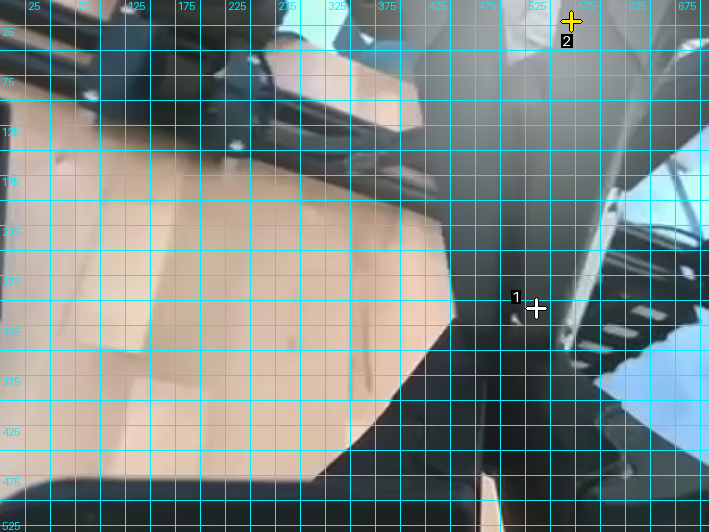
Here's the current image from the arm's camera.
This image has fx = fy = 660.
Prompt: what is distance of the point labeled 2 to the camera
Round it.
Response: 3 in.

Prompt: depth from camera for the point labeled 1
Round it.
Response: 3 in.

